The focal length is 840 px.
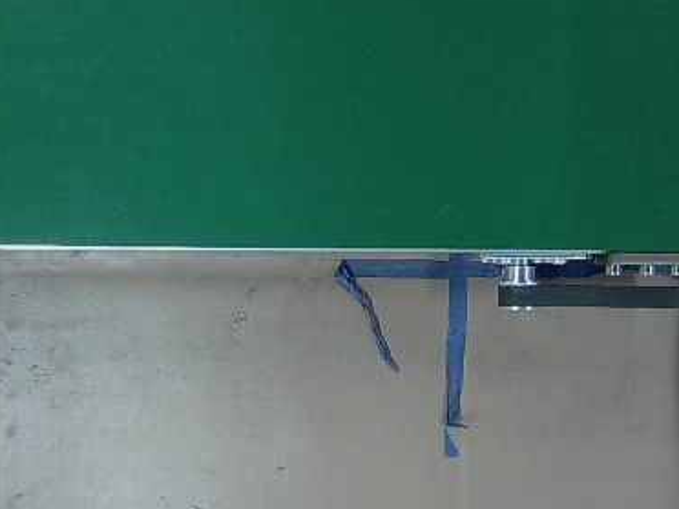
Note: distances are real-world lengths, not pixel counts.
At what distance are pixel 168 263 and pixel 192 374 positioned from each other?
6.3 cm

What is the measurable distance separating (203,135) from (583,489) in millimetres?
273

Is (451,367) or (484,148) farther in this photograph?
(451,367)

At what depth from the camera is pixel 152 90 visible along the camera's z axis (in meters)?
0.39

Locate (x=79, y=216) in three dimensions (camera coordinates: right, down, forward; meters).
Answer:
(-0.120, -0.018, 0.389)

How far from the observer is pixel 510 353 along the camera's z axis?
1.495 feet

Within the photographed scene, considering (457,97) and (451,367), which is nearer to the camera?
(457,97)

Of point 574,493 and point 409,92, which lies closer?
point 409,92

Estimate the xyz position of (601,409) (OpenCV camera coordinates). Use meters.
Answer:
(0.141, 0.084, 0.454)

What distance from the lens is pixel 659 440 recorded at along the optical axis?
17.83 inches

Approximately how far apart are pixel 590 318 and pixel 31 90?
11.99 inches

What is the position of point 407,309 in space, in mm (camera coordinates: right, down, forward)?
(37, 30, 457)

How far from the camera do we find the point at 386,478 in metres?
0.46

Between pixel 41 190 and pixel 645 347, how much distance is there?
1.045 ft

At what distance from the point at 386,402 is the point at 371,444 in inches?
0.96

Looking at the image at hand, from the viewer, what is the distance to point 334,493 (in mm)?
457

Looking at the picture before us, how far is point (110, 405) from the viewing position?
1.512 feet

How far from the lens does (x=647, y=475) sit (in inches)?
17.82

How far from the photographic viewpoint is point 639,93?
386 mm

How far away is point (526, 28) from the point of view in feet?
1.27

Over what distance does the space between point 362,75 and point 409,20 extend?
0.106ft
